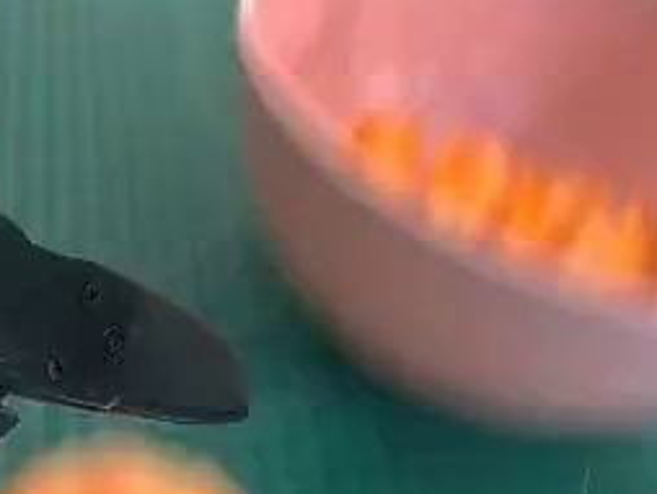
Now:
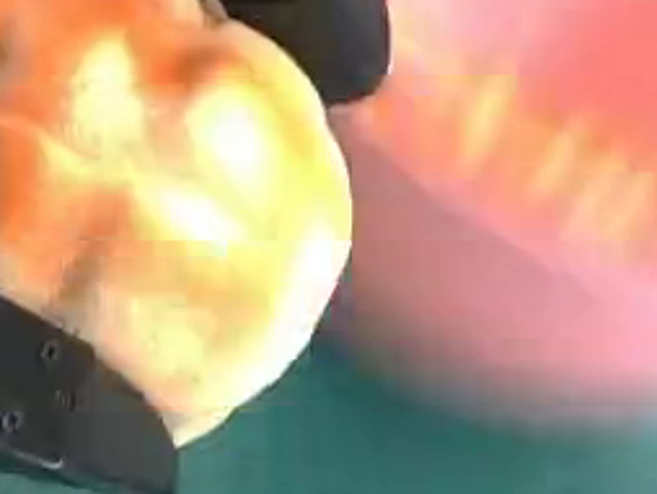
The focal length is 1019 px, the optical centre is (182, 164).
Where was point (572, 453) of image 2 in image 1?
[594, 464]
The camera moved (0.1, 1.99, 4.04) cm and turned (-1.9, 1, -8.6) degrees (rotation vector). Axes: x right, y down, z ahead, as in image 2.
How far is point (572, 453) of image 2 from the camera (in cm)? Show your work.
Same point in image 1: (594, 464)
Lens distortion: small
Without the rotation = (594, 464) rotated by (1.9, -1, 8.6) degrees = (523, 482)
Parallax in x = 523 - 572 = -49 px
Pixels from centre = 523 - 182 = 341 px
Depth = (focal length × move right - pixels from centre × move ahead) / parallax = (1019 × 0.1 - 341 × 4.04) / (-49) = (101.9 - 1377.64) / (-49) = -1275.74 / (-49) = 26.0 cm
